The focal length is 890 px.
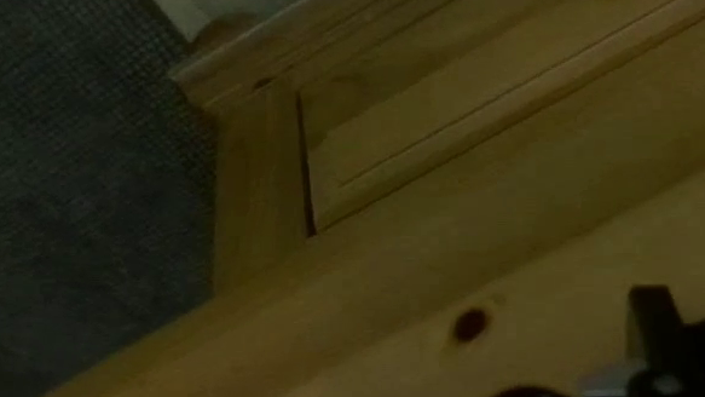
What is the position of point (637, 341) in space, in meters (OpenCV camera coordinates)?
(0.048, 0.024, 0.143)

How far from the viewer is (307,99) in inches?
28.11

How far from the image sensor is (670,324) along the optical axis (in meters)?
0.142

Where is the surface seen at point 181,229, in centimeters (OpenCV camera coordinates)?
(-17.9, 3.4, 100.9)

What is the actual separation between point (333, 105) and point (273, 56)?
132 mm

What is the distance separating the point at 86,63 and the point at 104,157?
0.104 metres

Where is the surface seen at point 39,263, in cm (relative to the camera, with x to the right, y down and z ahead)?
(-32.9, 7.1, 103.4)

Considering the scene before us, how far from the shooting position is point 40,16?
0.880 m

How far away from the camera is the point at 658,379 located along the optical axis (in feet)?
0.399

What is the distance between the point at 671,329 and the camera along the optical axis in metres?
0.140

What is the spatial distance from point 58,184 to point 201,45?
236 mm

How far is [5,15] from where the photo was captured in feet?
2.888

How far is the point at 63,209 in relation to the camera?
995 mm

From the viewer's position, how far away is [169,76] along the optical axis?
0.847 m

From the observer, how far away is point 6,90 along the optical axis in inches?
36.19
